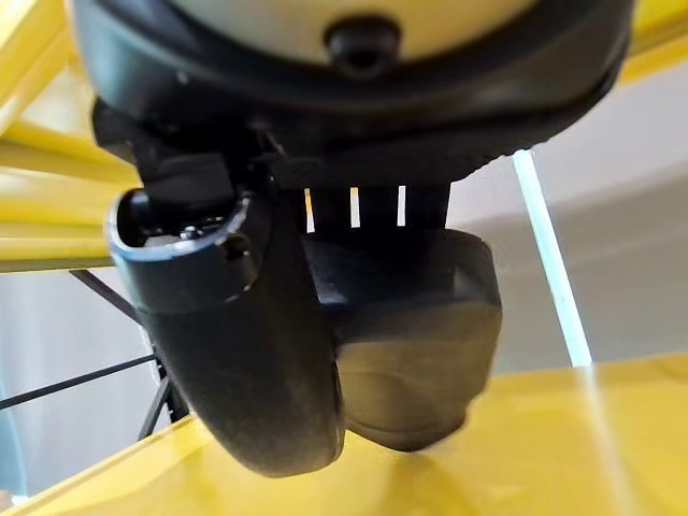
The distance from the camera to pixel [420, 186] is 9.7 centimetres.
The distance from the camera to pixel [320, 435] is 7.8 centimetres.
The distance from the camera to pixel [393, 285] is 8.3 centimetres.
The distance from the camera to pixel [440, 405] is 11.0 centimetres.
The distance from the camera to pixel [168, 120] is 4.6 centimetres.
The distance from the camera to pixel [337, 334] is 8.0 centimetres.
